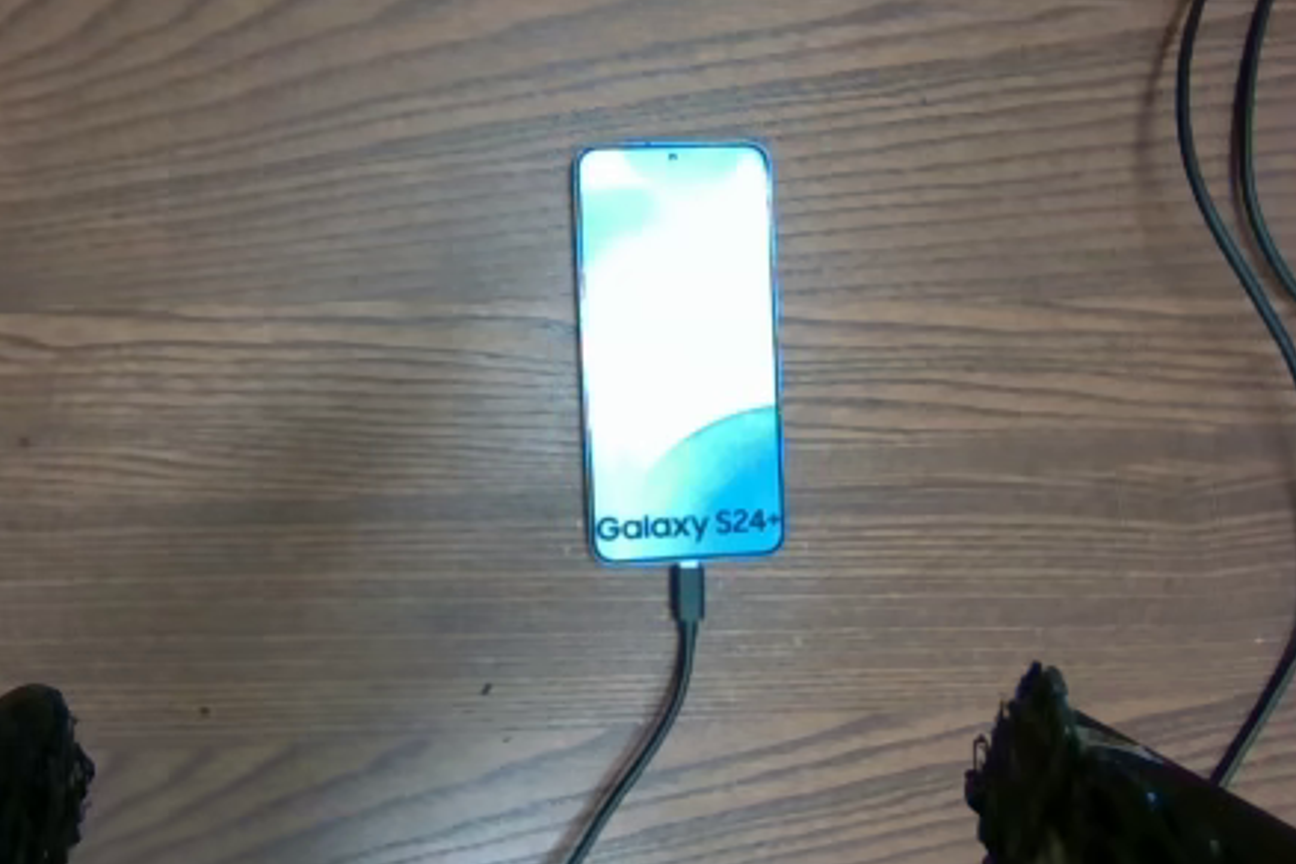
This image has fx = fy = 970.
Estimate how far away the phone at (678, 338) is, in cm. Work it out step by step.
Real span ≈ 15.6 cm
Endpoints: (670, 142), (687, 556)
Span in pixels = √((687 - 670)² + (556 - 142)²) = 414 px
Distance from the camera = focal length · real span / span in pixels = 970 · 15.6 / 414 = 36.6 cm
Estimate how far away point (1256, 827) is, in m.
0.067
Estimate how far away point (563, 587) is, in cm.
36.6
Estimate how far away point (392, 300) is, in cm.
36.0
